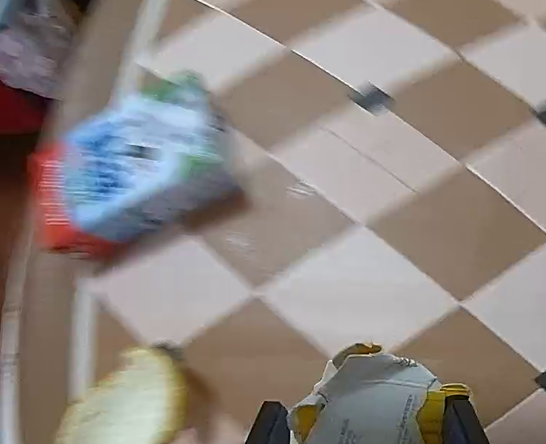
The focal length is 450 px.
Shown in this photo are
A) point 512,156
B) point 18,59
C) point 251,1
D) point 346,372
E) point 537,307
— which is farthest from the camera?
point 18,59

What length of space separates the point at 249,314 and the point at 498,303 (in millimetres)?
114

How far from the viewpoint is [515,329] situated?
0.175 metres

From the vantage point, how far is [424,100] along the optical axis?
21.3 cm

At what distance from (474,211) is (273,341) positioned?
11.1 centimetres

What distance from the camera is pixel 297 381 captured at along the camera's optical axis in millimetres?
190

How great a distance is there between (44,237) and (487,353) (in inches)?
8.68

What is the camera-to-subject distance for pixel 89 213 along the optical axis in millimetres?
202

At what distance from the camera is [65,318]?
0.224m

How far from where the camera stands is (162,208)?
0.215m

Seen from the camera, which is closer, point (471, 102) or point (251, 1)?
point (471, 102)

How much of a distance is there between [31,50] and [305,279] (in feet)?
1.710

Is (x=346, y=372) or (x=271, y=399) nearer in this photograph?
(x=346, y=372)

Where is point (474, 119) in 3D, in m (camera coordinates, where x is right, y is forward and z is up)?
(0.098, 0.205, 0.054)

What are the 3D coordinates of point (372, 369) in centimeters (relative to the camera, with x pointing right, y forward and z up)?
(3.0, 13.0, -4.5)

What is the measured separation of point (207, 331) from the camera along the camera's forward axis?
0.671 ft

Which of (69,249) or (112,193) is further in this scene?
(69,249)

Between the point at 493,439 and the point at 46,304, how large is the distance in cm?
24.2

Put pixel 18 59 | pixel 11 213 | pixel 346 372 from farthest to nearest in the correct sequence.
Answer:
pixel 11 213
pixel 18 59
pixel 346 372

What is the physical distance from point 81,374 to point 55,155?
11.3 centimetres

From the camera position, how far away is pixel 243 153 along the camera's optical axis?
22.4 cm

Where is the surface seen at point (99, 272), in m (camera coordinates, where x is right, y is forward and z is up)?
(-0.094, 0.226, -0.023)

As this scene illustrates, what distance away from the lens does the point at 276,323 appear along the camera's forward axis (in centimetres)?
19.8
